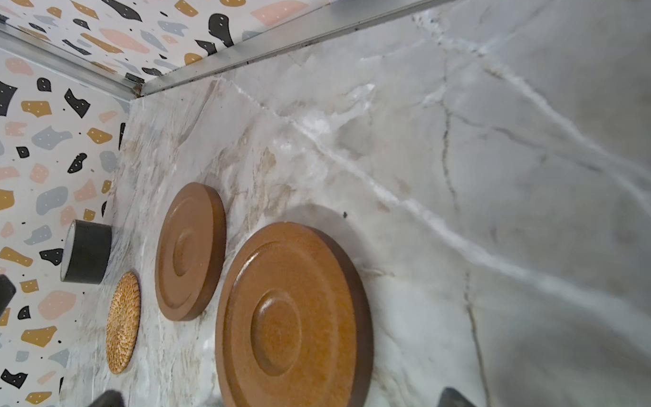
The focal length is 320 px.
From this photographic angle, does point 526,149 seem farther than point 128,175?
No

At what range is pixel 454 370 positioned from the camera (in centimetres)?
11.2

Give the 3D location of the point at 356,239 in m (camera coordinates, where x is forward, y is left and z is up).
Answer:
(0.152, -0.013, -0.016)

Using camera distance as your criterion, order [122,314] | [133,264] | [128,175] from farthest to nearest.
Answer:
[128,175] → [133,264] → [122,314]

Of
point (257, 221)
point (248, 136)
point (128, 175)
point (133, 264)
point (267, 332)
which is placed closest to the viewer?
point (267, 332)

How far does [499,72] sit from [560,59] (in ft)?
0.06

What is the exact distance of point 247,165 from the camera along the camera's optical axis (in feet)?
0.76

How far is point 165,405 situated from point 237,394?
4.76 inches

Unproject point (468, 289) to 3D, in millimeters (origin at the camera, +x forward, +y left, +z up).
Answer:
(116, -48, -28)

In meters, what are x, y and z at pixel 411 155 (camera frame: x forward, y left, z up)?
(0.144, -0.035, 0.018)

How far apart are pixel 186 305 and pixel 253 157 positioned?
0.12 m

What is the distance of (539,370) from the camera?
0.10 metres

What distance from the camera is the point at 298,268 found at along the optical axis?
0.519 feet

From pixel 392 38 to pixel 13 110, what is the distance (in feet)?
2.10

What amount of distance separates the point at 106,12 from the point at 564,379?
1.519 feet

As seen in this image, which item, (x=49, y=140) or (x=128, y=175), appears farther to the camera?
(x=49, y=140)

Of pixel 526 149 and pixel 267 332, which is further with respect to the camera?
pixel 267 332

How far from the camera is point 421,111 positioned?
14.6 centimetres

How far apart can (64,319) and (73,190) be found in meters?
0.24

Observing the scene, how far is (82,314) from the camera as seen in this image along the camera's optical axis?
0.50m

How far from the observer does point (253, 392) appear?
0.16m

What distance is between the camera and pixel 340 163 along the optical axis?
6.68 inches

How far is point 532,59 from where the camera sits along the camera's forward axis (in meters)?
0.12
